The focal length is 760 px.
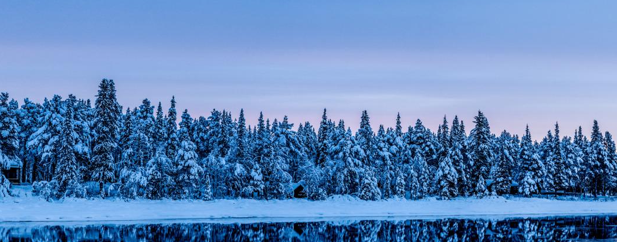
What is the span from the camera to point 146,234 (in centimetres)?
4164

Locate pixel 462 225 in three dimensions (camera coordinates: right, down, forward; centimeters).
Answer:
(1082, 733, 5188)

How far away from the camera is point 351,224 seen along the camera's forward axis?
2081 inches

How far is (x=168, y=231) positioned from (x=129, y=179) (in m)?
27.0

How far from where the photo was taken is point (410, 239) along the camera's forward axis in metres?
37.8

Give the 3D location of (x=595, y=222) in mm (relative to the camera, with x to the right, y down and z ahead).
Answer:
(21558, 7651, 54310)

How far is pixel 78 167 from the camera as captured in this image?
2827 inches

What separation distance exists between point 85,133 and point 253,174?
17.5 metres

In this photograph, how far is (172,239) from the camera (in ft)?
124

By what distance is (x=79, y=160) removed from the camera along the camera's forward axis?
254ft

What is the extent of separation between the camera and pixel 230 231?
145 ft

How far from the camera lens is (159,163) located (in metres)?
70.7

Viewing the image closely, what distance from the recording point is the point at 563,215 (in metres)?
68.7

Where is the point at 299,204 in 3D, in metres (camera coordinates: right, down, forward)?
(-0.69, 8.06, 73.23)
